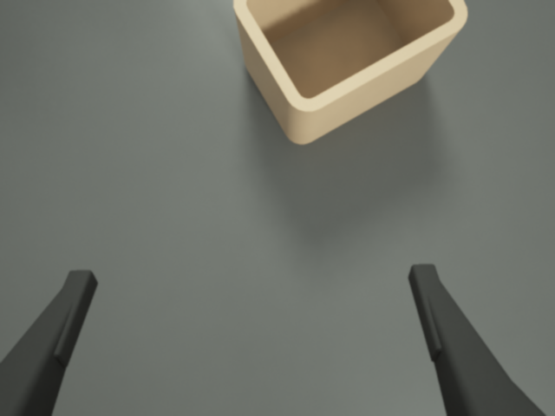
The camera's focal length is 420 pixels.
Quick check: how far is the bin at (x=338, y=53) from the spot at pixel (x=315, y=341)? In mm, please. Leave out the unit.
170
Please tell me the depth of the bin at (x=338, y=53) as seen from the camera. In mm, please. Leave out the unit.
255
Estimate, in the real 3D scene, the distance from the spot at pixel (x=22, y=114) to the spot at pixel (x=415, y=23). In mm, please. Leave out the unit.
236
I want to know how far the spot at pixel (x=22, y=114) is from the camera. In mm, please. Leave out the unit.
256
